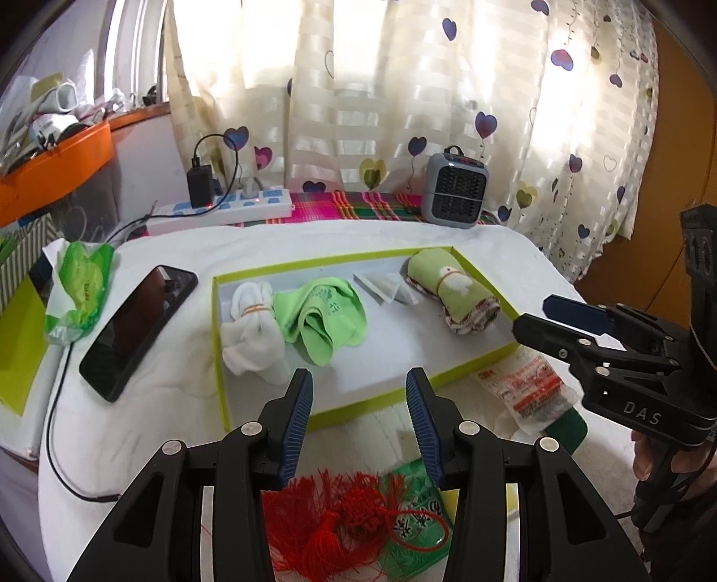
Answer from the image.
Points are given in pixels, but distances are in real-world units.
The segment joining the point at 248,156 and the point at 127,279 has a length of 11.6 inches.
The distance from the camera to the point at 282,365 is 8.0 inches.
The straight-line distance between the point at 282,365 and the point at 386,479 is 4.5 inches.
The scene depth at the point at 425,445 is 3.2 inches.
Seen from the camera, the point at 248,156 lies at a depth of 16.2 inches.
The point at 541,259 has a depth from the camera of 17.0 inches.
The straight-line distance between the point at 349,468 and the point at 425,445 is 4.4 inches.
